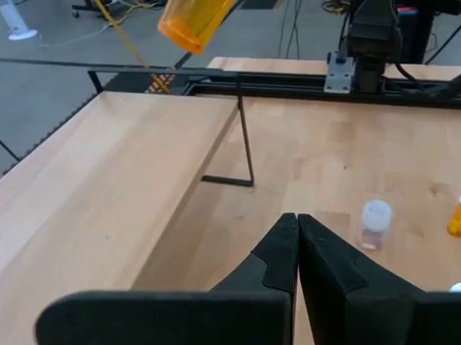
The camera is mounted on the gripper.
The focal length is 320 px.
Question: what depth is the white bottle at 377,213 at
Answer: 35.4 centimeters.

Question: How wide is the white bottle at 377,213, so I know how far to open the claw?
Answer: 3.0 centimeters.

